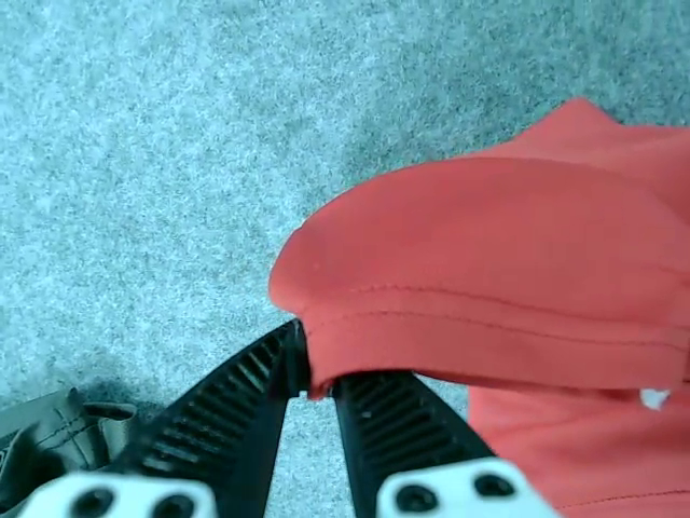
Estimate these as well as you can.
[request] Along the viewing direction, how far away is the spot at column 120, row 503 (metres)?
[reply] ~0.070m
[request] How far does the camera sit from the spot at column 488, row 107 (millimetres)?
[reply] ~191mm
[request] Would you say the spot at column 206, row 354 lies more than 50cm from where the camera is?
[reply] No
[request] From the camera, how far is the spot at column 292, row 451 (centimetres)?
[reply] ~25.0cm
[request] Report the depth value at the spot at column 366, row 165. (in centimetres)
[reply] ~20.8cm
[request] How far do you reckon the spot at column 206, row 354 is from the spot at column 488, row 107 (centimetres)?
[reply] ~17.6cm
